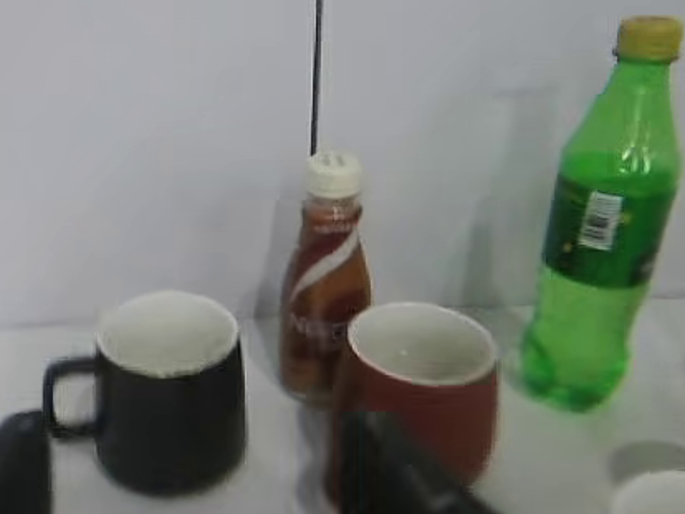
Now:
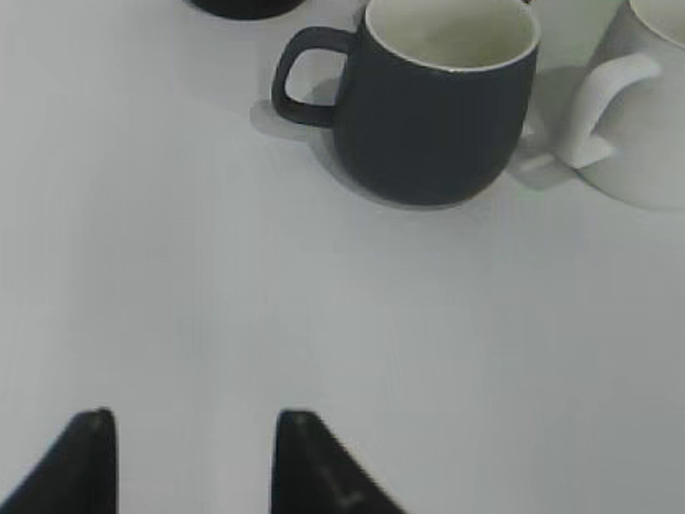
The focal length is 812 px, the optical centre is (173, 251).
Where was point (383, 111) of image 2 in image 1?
out of view
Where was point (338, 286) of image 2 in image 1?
out of view
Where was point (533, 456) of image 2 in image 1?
out of view
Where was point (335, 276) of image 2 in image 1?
out of view
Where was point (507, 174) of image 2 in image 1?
out of view
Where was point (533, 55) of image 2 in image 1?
out of view
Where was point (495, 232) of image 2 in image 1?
out of view
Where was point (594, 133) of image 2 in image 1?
out of view
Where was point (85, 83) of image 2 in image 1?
out of view
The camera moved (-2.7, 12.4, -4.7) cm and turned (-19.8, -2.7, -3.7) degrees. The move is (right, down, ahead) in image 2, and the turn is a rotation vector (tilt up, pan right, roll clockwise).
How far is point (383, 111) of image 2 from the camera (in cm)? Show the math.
Match in image 1: out of view, so can't triangulate
Estimated depth ≈ 37.3 cm
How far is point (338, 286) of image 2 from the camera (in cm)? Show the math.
Match in image 1: out of view, so can't triangulate
Estimated depth ≈ 36.9 cm
